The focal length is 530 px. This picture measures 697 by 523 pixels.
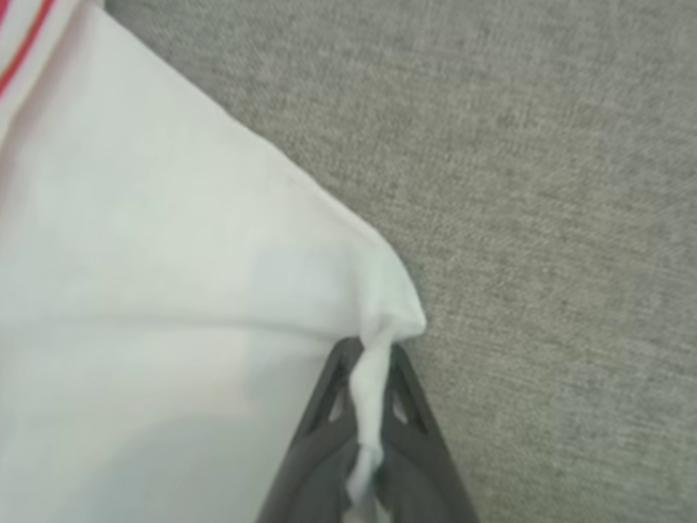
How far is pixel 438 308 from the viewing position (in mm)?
94

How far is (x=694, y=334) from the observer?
0.307ft

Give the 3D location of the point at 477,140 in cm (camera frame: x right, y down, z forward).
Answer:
(2.4, -2.2, 9.7)

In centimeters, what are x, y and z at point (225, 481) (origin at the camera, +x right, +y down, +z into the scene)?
(-2.1, 3.8, 8.8)

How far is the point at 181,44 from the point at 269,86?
18mm

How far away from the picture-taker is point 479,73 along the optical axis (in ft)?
0.324

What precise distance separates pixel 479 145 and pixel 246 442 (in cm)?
6.8

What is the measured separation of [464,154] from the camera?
0.097m

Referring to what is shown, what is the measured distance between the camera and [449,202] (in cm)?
9.6

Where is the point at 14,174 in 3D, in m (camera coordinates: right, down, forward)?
(-0.058, -0.015, 0.091)

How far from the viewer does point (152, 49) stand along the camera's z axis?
10.0cm

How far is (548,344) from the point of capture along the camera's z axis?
94 millimetres

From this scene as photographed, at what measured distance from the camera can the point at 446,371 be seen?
0.305 feet

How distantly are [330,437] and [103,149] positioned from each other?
2.52 inches

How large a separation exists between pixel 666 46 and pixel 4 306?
0.128 meters

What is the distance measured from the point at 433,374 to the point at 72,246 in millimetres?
67

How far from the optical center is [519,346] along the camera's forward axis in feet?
0.308

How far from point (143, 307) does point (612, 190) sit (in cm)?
8.7
